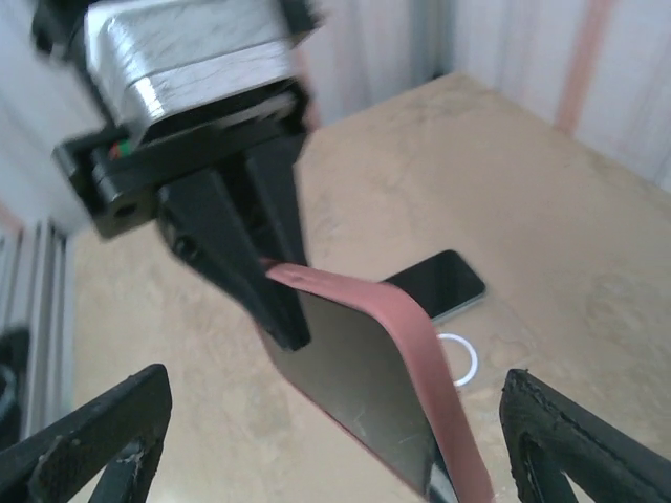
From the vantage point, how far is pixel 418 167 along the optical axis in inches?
23.10

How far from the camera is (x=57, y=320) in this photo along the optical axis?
53.6 cm

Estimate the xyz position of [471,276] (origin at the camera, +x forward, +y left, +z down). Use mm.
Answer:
(441, -148, 29)

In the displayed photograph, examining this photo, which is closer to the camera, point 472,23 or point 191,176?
point 191,176

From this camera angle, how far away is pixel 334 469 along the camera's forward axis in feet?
1.154

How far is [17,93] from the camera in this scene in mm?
552

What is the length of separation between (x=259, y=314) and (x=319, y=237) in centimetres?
37.9

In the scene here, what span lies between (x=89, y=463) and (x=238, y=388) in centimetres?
36.6

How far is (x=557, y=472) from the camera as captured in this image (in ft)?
0.264

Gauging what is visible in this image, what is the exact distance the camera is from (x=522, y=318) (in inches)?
16.07

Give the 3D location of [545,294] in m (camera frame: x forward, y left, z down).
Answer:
(0.420, -0.217, 0.047)

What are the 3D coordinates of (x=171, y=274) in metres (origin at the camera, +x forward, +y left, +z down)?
(0.544, 0.213, 0.033)

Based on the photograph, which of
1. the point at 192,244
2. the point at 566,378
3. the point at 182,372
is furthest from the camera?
the point at 182,372

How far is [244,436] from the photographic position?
385mm

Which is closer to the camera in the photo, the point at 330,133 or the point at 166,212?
the point at 166,212

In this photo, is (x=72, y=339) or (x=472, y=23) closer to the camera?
(x=72, y=339)

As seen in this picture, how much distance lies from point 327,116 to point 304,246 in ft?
2.125

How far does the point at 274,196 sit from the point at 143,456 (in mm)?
99

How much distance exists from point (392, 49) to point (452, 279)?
0.480 metres

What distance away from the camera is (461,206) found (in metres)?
0.521

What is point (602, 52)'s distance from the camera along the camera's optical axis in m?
0.474

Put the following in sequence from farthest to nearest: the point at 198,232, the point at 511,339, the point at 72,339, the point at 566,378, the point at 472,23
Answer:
the point at 472,23
the point at 72,339
the point at 511,339
the point at 566,378
the point at 198,232

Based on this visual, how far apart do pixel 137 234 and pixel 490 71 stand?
1.990 ft
